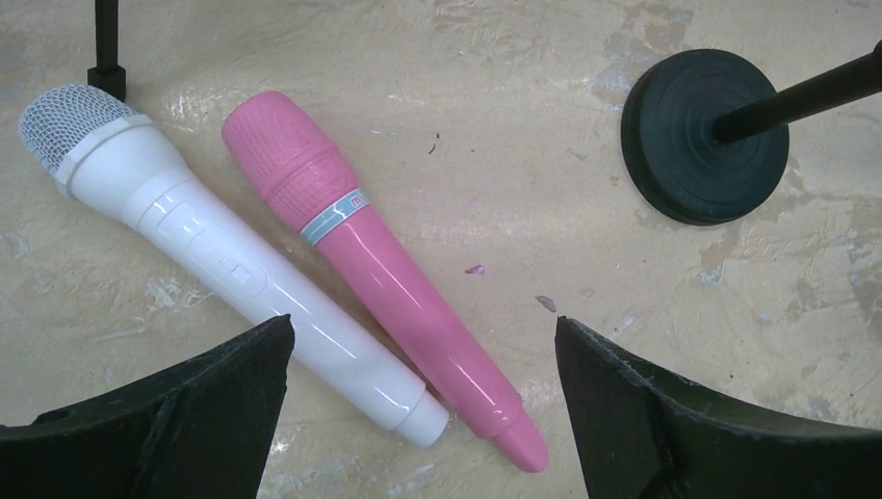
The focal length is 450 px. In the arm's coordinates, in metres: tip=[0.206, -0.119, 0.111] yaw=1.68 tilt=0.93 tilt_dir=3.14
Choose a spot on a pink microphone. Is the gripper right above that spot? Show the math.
Pink microphone: at (292, 161)
Going straight down, the gripper lands at: (407, 314)
Error right in the picture ≈ -0.053 m
Error up in the picture ≈ 0.068 m
Picture right, in the arm's axes = (cos(yaw), sin(yaw)) = (cos(1.68), sin(1.68)) = (-0.109, 0.994)
Picture up, in the arm's axes = (-sin(yaw), cos(yaw)) = (-0.994, -0.109)
Move = error right · picture right + error up · picture up = -0.053 · (-0.109, 0.994) + 0.068 · (-0.994, -0.109) = (-0.062, -0.060) m
New position = tip + move = (0.206, -0.119) + (-0.062, -0.060) = (0.144, -0.179) m
Length of the move = √((-0.062)² + (-0.060)²) = 0.086 m
Lined up (within 0.02 m)? 0.086 ≥ 0.02, so no
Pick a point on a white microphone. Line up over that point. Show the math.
White microphone: at (105, 153)
Going straight down, the gripper lands at: (407, 314)
Error right in the picture ≈ -0.127 m
Error up in the picture ≈ 0.067 m
Picture right, in the arm's axes = (cos(yaw), sin(yaw)) = (cos(1.68), sin(1.68)) = (-0.109, 0.994)
Picture up, in the arm's axes = (-sin(yaw), cos(yaw)) = (-0.994, -0.109)
Move = error right · picture right + error up · picture up = -0.127 · (-0.109, 0.994) + 0.067 · (-0.994, -0.109) = (-0.053, -0.134) m
New position = tip + move = (0.206, -0.119) + (-0.053, -0.134) = (0.153, -0.253) m
Length of the move = √((-0.053)² + (-0.134)²) = 0.144 m
Lined up before moving (within 0.02 m)? 0.144 ≥ 0.02, so no
